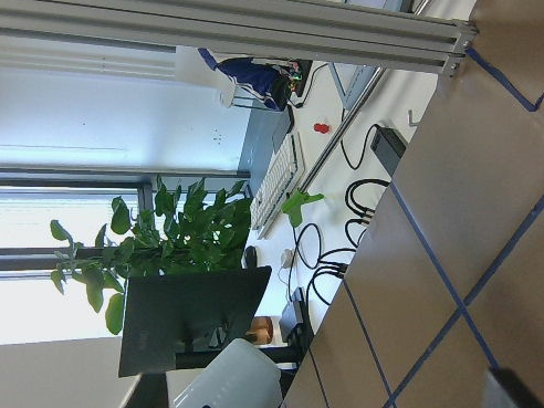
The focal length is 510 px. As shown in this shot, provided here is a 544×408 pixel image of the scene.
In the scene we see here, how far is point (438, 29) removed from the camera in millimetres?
598

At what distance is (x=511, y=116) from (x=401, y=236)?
0.263 m

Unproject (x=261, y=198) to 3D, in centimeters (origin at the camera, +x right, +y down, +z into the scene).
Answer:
(-3.3, -1.8, 162.7)

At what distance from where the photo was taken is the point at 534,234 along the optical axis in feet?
1.751

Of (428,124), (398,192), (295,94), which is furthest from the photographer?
(295,94)

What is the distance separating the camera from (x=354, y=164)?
1.081 meters

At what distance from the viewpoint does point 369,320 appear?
2.840ft

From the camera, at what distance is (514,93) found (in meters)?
0.558

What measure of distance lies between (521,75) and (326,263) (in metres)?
0.634

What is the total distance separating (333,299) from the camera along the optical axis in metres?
1.007

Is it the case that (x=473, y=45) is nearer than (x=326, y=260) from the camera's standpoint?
Yes

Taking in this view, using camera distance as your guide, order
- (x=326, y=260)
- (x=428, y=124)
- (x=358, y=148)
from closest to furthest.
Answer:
(x=428, y=124), (x=358, y=148), (x=326, y=260)

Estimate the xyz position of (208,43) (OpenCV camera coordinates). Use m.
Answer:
(-0.067, -0.170, 0.544)

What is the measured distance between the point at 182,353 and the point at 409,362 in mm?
686

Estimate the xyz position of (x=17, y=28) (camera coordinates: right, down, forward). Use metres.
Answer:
(-0.244, -0.168, 0.494)

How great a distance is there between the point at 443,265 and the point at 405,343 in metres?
0.157

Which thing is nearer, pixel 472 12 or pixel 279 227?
pixel 472 12

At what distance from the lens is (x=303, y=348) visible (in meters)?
1.277

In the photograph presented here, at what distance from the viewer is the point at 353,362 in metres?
0.923

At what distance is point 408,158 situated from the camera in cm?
75.5

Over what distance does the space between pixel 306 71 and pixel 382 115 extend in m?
0.412

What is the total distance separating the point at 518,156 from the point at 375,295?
371 mm

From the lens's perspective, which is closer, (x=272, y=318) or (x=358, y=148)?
(x=358, y=148)
